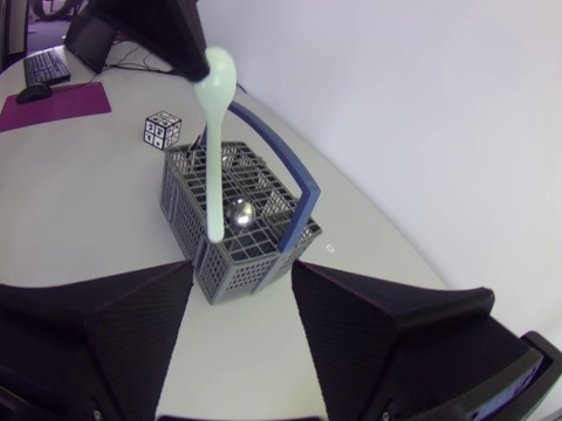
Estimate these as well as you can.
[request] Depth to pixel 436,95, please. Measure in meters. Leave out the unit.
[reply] 0.531
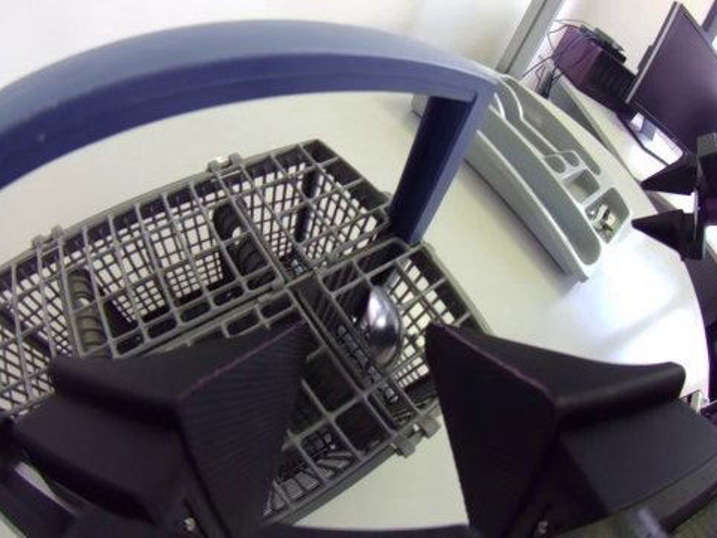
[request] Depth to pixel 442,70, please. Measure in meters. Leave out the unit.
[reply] 0.069
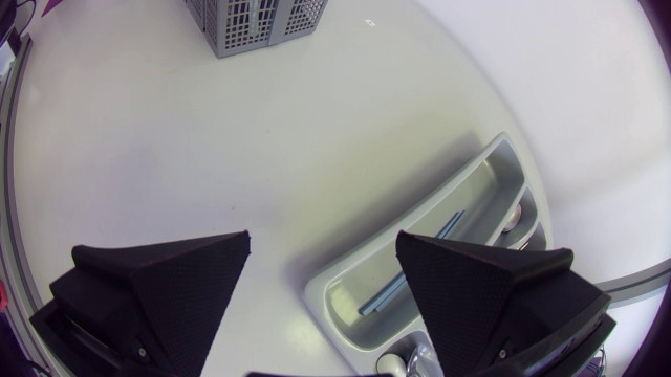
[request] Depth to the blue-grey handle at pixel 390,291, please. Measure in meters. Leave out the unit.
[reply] 0.204
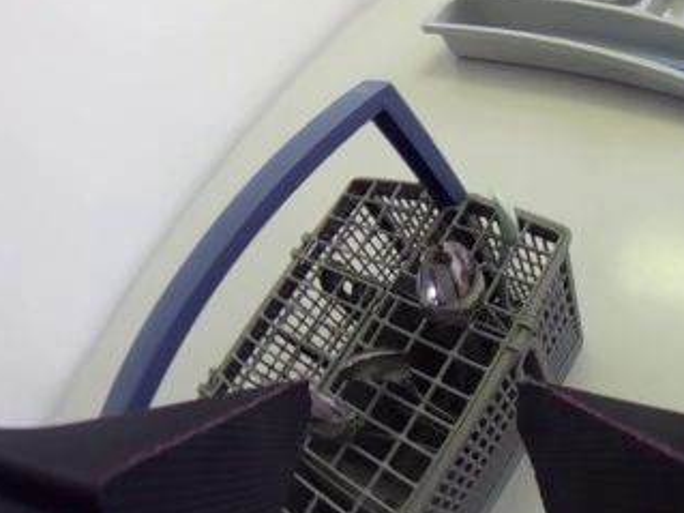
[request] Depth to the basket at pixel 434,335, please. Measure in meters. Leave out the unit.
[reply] 0.217
